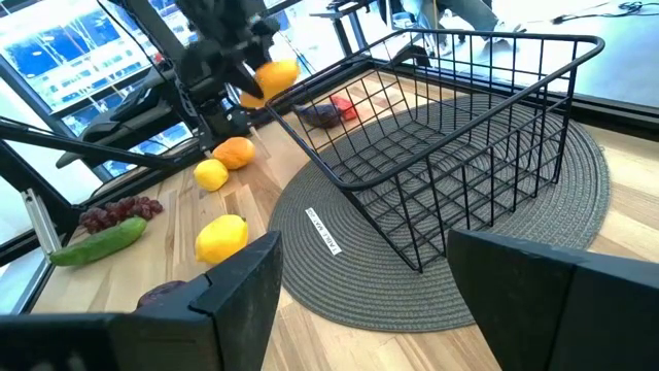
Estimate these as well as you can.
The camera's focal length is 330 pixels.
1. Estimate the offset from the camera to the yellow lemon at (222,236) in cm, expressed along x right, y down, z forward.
-13.2, 5.8, 38.7
